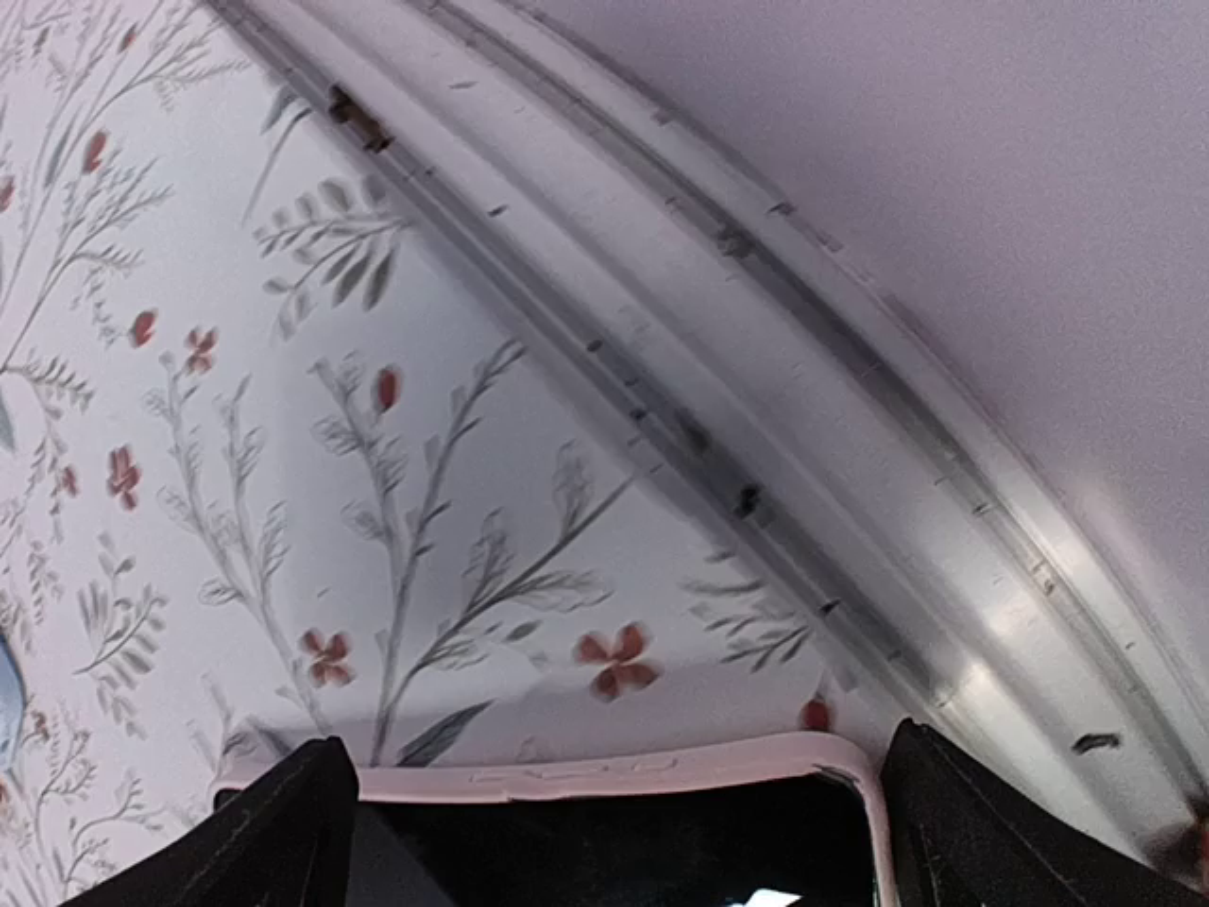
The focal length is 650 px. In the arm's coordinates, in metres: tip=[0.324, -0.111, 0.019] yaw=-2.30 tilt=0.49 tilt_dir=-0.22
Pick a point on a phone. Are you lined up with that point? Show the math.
Phone: pixel (766, 821)
Where the gripper would land: (624, 762)
Error right in the image: about 0.024 m
Error up in the image: about -0.008 m
Image right, in the arm's axes = (cos(yaw), sin(yaw)) = (cos(-2.30), sin(-2.30)) = (-0.666, -0.746)
Image up, in the arm's axes = (-sin(yaw), cos(yaw)) = (0.746, -0.666)
Move = error right * image right + error up * image up = 0.024 * (-0.666, -0.746) + (-0.008) * (0.746, -0.666) = (-0.022, -0.013) m
New position = tip + move = (0.324, -0.111) + (-0.022, -0.013) = (0.302, -0.124) m
Length of the move = sqrt((-0.022)^2 + (-0.013)^2) = 0.026 m
Lined up (within 0.02 m)? 0.026 >= 0.02, so no
